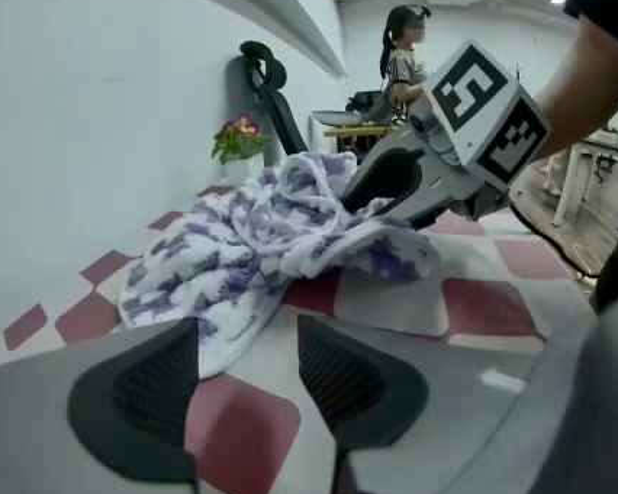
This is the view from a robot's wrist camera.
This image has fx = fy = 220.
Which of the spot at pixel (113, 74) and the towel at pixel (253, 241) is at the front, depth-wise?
towel at pixel (253, 241)
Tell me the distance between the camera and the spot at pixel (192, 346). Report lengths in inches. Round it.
3
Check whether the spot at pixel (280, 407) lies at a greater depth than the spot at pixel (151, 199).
Nope.
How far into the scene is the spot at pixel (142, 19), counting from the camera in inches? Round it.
10
